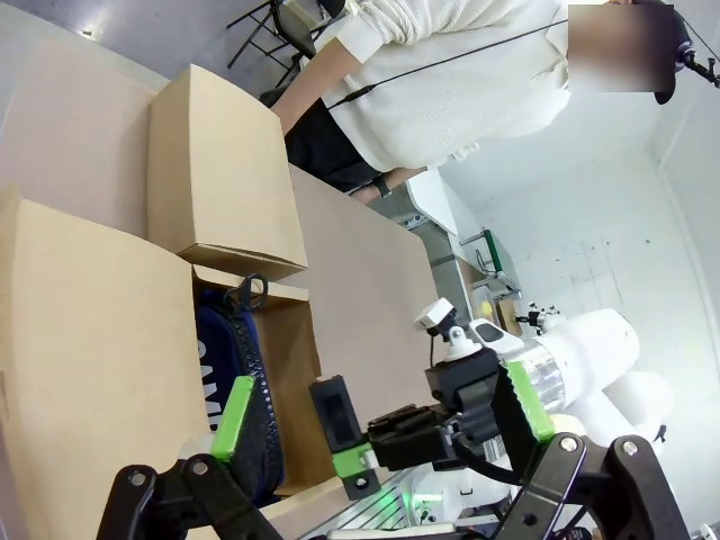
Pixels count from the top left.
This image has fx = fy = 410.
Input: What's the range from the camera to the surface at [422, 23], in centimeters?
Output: Roughly 61.4 centimeters
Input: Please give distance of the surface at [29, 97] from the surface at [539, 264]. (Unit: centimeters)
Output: Roughly 342.0 centimeters
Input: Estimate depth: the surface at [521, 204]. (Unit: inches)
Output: Roughly 131.3 inches
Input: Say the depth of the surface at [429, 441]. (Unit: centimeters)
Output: Roughly 32.5 centimeters
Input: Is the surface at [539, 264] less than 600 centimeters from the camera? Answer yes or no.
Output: Yes
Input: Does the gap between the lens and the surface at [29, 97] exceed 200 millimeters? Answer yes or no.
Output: Yes
